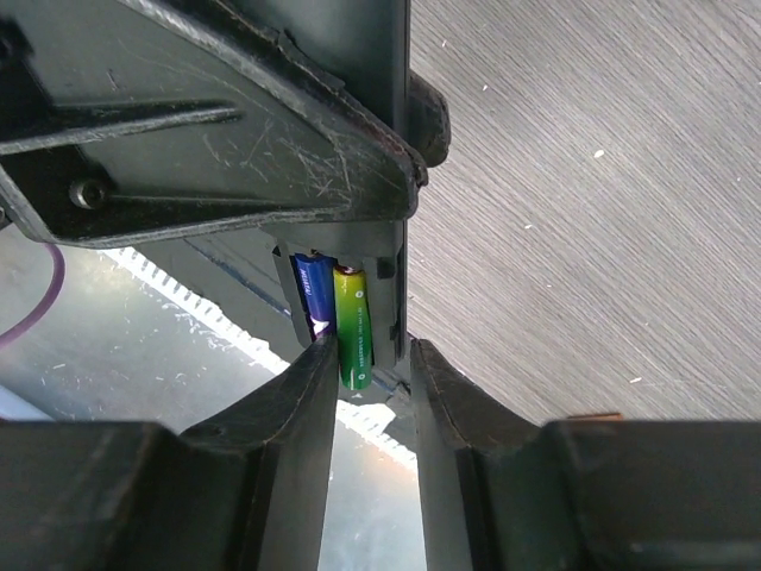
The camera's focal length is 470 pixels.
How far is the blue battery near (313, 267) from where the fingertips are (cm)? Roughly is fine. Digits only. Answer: 4
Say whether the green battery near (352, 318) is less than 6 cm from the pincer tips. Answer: Yes.
